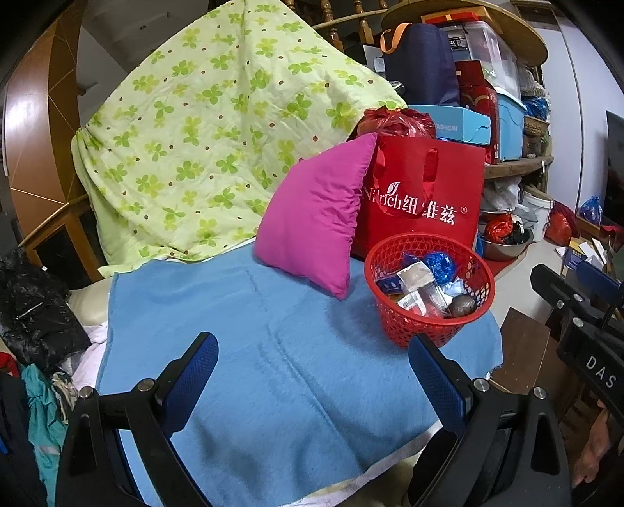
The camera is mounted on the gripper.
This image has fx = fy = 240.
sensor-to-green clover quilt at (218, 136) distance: 37 inches
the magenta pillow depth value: 21 inches
